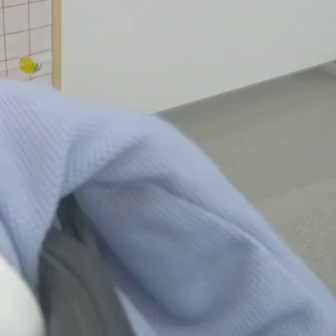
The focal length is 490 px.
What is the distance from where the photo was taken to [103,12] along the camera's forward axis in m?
1.13

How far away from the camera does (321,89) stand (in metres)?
1.83

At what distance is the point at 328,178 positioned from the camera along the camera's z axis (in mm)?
1441

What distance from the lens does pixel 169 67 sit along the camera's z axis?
1370mm

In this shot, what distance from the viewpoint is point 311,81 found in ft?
6.15

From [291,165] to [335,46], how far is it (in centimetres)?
55.1

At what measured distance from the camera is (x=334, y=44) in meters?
1.79

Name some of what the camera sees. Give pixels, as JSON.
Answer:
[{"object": "garment", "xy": [166, 242]}]

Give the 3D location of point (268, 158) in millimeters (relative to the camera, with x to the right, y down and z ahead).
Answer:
(257, -28, 1482)

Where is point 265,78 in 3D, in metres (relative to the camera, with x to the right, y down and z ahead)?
(0.286, -0.279, 1.662)

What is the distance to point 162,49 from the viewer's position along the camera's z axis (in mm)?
1317

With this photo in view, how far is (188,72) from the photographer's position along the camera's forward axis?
1.43 meters
